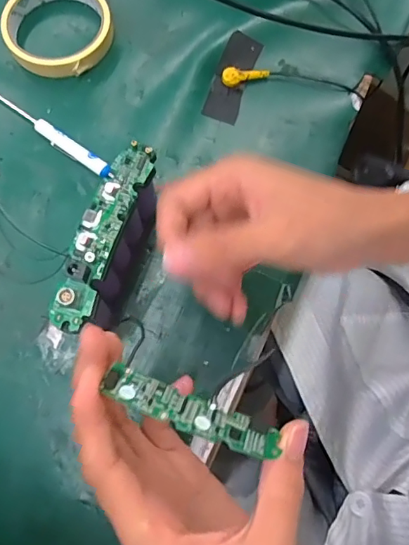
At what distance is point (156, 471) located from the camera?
260 millimetres

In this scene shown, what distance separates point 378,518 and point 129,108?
0.399 m

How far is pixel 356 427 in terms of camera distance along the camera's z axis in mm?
465

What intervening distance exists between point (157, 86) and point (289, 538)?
32.7 centimetres

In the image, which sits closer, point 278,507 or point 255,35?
point 278,507

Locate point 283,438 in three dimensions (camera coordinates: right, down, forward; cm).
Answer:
(3.4, 7.0, 22.7)

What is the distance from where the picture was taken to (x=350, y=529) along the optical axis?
448 mm

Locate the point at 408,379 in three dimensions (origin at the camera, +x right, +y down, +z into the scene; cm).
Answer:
(18.7, 9.5, 46.8)

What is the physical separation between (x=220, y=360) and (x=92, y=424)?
161 millimetres

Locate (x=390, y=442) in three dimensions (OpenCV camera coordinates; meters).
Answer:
(0.166, 0.147, 0.464)

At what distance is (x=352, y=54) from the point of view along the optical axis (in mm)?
409

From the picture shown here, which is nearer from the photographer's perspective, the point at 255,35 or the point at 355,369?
the point at 255,35

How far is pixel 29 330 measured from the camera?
36.8 cm

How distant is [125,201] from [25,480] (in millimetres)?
190

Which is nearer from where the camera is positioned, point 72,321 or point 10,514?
point 72,321

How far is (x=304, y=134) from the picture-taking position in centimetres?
40.3

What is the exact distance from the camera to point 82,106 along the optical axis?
0.402 m

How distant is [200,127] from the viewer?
15.81 inches

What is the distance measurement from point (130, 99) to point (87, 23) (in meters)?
0.089

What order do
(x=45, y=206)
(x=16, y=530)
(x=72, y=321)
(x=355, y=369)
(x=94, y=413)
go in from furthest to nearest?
1. (x=355, y=369)
2. (x=45, y=206)
3. (x=16, y=530)
4. (x=72, y=321)
5. (x=94, y=413)

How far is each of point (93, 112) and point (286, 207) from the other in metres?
0.223

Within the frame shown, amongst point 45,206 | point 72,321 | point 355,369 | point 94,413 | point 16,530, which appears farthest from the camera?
point 355,369

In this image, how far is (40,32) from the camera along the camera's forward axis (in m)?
0.423
